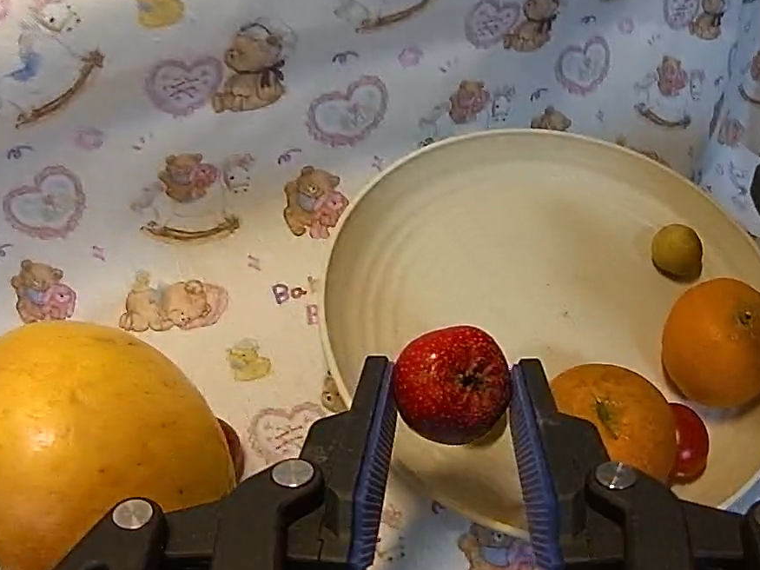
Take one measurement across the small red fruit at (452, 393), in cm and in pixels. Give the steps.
Real size ≈ 2.7 cm
Edge pixels: (447, 326), (456, 445)
Apparent size = √((456 - 447)² + (445 - 326)²) = 119 px
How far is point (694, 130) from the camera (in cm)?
30.2
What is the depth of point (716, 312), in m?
0.175
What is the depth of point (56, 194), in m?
0.164
